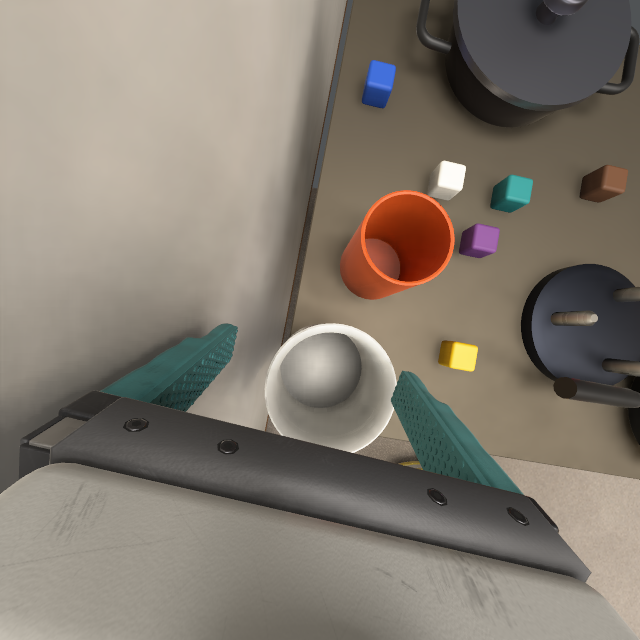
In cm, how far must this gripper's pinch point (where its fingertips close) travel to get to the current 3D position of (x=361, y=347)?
10.0

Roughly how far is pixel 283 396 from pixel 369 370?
88 millimetres

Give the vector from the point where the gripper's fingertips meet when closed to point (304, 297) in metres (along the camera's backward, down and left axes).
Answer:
(-0.138, -0.056, 0.016)

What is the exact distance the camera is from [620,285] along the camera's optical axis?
32.6cm

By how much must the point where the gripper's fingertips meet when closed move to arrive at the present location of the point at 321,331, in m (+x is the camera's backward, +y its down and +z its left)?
(-0.030, -0.021, -0.003)

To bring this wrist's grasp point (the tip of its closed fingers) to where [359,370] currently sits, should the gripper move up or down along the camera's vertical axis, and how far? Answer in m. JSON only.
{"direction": "down", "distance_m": 0.029}

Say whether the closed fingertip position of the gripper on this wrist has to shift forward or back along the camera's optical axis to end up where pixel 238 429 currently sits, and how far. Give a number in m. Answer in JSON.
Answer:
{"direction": "back", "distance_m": 0.115}

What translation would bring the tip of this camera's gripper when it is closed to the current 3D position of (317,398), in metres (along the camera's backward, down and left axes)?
(-0.133, 0.061, 0.001)

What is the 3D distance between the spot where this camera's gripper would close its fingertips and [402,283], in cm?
9.1

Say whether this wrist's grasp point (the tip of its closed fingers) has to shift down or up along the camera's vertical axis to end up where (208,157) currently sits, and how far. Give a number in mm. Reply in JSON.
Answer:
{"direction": "up", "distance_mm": 112}

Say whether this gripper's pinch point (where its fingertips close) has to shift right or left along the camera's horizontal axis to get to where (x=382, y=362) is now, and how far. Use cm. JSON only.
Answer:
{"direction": "right", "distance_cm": 5.1}

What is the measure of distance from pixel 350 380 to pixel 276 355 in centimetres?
14.1

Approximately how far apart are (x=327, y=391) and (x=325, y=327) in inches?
5.30

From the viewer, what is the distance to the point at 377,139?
1.083 ft

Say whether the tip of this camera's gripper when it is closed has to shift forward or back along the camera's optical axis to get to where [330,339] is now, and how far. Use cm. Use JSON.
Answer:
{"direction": "forward", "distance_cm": 13.5}

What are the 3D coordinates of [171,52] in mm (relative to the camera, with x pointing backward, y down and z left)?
(-96, -93, 52)

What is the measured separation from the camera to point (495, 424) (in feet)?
1.097

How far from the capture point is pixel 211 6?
11.5 cm

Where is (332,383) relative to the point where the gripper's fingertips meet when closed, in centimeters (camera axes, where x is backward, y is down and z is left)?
(-13.5, 4.4, -1.7)

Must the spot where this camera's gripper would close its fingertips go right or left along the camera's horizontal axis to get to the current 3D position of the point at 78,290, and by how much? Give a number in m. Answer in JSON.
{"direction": "left", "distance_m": 0.064}
